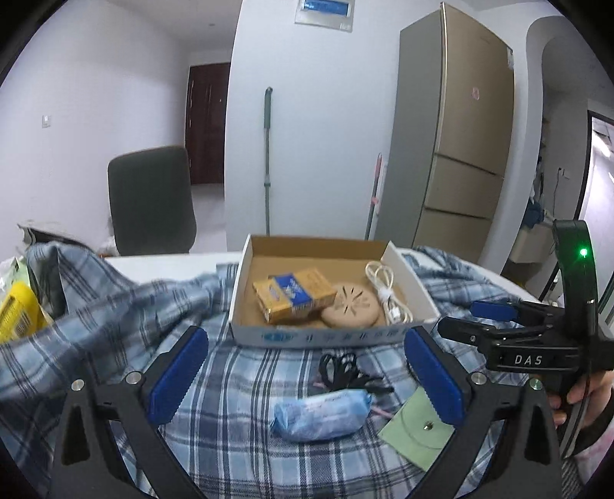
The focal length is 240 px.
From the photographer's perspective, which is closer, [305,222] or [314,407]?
[314,407]

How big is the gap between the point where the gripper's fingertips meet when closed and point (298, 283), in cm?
14.7

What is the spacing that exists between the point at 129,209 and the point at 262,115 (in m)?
0.82

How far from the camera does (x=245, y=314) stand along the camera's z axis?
0.28 meters

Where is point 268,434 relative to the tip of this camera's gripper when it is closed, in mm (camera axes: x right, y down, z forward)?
(-32, 113, 26)

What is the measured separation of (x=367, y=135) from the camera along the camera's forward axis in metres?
1.20

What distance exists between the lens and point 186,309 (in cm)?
23.3

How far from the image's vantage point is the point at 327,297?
0.27 metres

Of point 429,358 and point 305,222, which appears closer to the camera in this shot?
point 429,358

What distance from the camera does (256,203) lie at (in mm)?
1333

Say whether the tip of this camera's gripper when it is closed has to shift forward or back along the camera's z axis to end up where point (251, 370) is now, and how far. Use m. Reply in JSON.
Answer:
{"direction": "forward", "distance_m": 0.084}

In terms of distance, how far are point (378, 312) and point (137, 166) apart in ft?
3.01

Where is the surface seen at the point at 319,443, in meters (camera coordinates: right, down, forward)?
(0.010, 0.154, 0.152)

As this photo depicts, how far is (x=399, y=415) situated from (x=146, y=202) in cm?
101.3

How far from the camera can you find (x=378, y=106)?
1.11 m

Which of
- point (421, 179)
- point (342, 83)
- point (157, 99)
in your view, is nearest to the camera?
point (421, 179)

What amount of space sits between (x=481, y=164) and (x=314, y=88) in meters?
0.94

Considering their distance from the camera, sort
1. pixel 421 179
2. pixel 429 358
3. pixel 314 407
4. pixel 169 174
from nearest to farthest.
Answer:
pixel 429 358 → pixel 314 407 → pixel 169 174 → pixel 421 179

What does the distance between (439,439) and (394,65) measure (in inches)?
62.89

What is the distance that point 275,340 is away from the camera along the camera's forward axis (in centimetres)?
23.1

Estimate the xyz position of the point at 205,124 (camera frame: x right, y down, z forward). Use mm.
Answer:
(-1630, -2166, 3110)

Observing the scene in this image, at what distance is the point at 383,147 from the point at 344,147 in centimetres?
24.9

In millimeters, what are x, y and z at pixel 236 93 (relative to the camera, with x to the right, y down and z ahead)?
(-373, -883, 994)

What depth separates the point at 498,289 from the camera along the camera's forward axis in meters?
0.30

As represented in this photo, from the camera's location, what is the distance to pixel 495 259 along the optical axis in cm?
126.2

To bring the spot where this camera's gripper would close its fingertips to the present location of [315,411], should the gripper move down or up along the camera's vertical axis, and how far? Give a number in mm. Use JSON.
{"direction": "down", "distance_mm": 78}

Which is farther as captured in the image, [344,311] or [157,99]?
[157,99]
